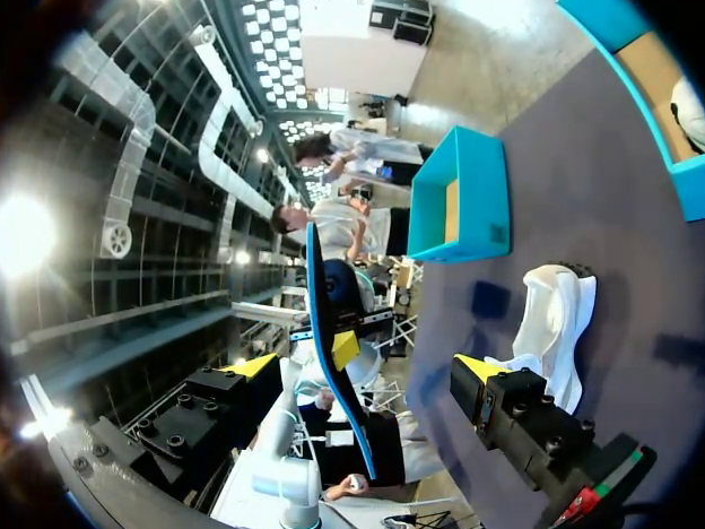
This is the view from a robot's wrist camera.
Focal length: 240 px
What's the extra depth of the surface at (402, 111) beyond the surface at (194, 109)? Give it in metres. Roughly is fine. Digits only.
Answer:
1.9
Estimate the distance that separates the surface at (368, 140) and the surface at (202, 245). Give it in metres. Roughly is fine. Digits only.
Answer:
5.5
Estimate, in the real 3D scene, the distance from the surface at (194, 109) to the surface at (285, 126). Give it in metres. Roughly is fine. Digits only.
Answer:
3.4
Which of these two is further from the camera: the surface at (237, 322), the surface at (368, 140)?
Answer:
surface at (237, 322)
I want to know how far the surface at (250, 332) is from the camera. Give it in metres. Roughly is fine. Digits only.
Answer:
6.8
In this picture, how far from the camera is the surface at (202, 245)? Give it in metres. Roughly is fine. Digits only.
Answer:
5.2
